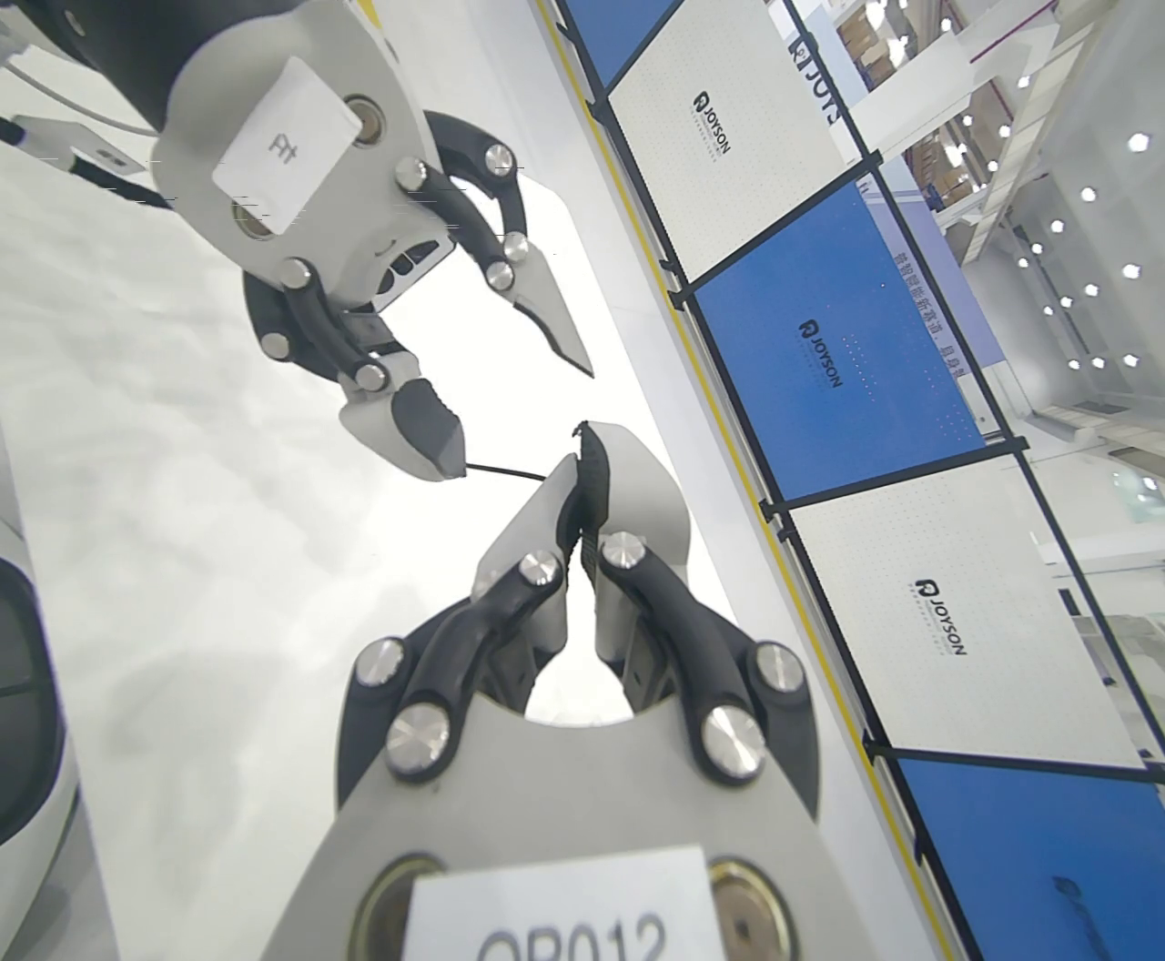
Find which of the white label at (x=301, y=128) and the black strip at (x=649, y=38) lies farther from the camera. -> black strip
